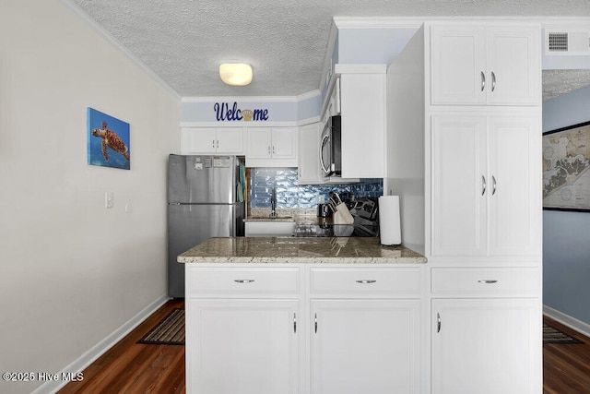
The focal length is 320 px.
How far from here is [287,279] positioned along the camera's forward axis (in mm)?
1604

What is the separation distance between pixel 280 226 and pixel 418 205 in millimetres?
2352

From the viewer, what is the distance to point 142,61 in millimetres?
2998

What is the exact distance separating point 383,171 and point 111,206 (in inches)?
82.6

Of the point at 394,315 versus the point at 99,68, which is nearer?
the point at 394,315

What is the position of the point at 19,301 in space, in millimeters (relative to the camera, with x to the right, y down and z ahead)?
(-1450, 549, 1683)

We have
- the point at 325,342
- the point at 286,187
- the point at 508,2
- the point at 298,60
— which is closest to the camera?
the point at 325,342

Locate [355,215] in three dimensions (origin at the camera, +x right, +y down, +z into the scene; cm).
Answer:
(57, 17, 300)

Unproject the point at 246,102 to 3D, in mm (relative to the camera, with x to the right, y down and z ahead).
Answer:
(-616, -1197, 4066)

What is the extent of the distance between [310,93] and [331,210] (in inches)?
57.9

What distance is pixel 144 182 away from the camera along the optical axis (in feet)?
10.2

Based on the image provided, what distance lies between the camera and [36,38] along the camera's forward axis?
5.96 ft

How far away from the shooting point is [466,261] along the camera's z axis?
1.63m

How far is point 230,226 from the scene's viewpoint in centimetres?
354

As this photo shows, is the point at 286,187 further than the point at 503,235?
Yes

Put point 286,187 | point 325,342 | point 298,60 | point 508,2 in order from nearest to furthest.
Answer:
point 325,342
point 508,2
point 298,60
point 286,187

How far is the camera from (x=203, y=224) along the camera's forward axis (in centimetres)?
354

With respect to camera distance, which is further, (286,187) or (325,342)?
(286,187)

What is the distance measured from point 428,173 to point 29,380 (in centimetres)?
241

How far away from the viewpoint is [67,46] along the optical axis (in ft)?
6.80

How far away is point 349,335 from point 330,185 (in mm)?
2871

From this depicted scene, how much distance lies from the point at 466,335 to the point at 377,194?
124 centimetres

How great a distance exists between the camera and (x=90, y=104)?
2.29 metres
